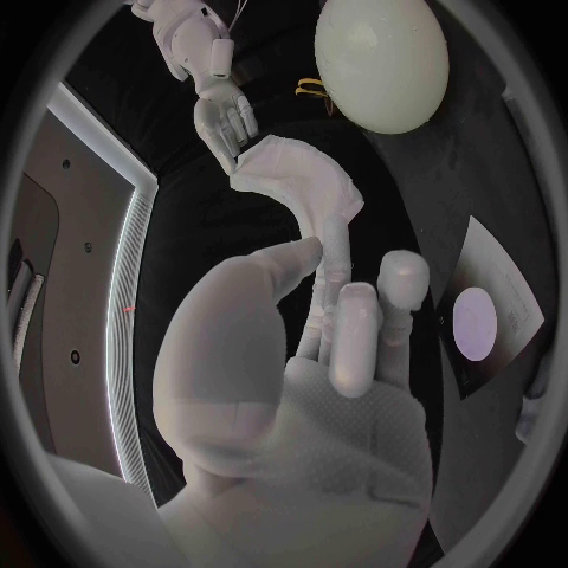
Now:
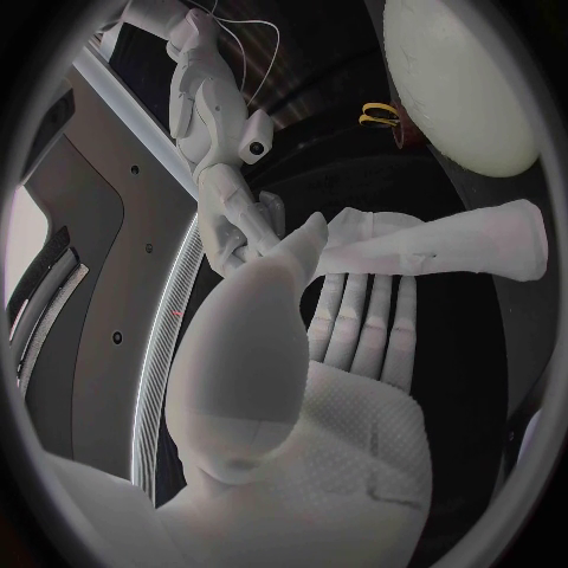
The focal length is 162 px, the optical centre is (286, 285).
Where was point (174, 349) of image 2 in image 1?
[132, 351]
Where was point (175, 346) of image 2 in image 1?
[133, 346]
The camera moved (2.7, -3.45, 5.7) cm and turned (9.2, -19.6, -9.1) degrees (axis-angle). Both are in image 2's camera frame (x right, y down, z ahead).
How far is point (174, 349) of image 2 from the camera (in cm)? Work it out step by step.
Match in image 1: (132, 351)
Lens distortion: too large to triangulate
Depth by eye ~ 98.9 cm
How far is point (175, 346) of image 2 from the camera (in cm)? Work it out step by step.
Match in image 1: (133, 346)
Lens distortion: too large to triangulate
Depth by eye ~ 100.5 cm
